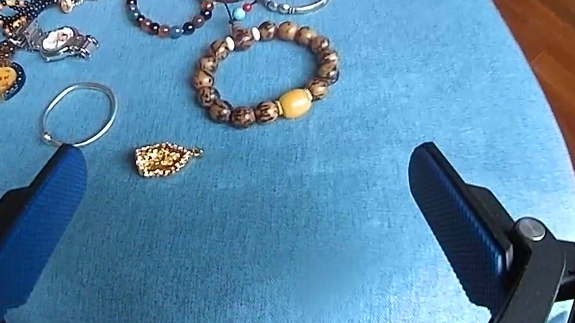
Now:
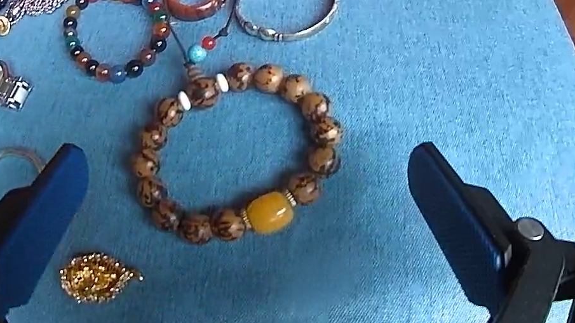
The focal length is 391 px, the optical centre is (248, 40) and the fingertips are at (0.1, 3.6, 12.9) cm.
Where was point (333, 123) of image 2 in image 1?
[332, 51]
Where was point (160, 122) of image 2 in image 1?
[214, 53]
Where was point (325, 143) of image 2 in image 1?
[329, 61]
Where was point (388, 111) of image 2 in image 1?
[368, 51]
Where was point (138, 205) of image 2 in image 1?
[197, 107]
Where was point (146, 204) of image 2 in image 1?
[205, 103]
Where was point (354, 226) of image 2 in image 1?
[352, 115]
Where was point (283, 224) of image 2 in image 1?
[303, 111]
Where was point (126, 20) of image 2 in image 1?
[177, 1]
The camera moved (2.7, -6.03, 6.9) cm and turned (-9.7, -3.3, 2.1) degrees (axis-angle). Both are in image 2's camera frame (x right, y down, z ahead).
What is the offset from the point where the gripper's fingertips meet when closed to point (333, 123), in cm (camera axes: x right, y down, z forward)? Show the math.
Match in image 1: (332, 51)
Lens distortion: small
Without the rotation = (332, 51) rotated by (9.7, 3.3, -2.1) degrees = (356, -19)
Shift in y = -19 - 123 = -142 px
Pixels from centre = -19 - 40 = -59 px
Depth = (focal length × move down - pixels from centre × move ahead) / shift = (391 × (-6.03) - (-59) × 6.9) / (-142) = (-2357.73 - (-407.1)) / (-142) = -1950.63 / (-142) = 13.7 cm
Right of the camera = (x - centre x) × depth / focal length = (333 - 248) × 13.7 / 391 = 3.0 cm
Down from the camera = (y - centre y) × depth / focal length = (123 - 40) × 13.7 / 391 = 2.9 cm
From the fingertips = (right, down, depth) - fingertips = (3.0, 2.9, 13.7) - (0.1, 3.6, 12.9) = (2.9, -0.7, 0.8) cm
Would the fingertips close on that exact spot? maybe
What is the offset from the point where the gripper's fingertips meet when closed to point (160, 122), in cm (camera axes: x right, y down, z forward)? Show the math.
Match in image 1: (214, 53)
Lens distortion: small
Without the rotation = (214, 53) rotated by (9.7, 3.3, -2.1) degrees = (236, -13)
Shift in y = -13 - 122 = -135 px
Pixels from centre = -13 - 40 = -53 px
Depth = (focal length × move down - pixels from centre × move ahead) / shift = (391 × (-6.03) - (-53) × 6.9) / (-135) = (-2357.73 - (-365.7)) / (-135) = -1992.03 / (-135) = 14.8 cm
Right of the camera = (x - centre x) × depth / focal length = (160 - 248) × 14.8 / 391 = -3.3 cm
Down from the camera = (y - centre y) × depth / focal length = (122 - 40) × 14.8 / 391 = 3.1 cm
From the fingertips = (right, down, depth) - fingertips = (-3.3, 3.1, 14.8) - (0.1, 3.6, 12.9) = (-3.4, -0.5, 1.9) cm
Would the fingertips close on that exact spot? no
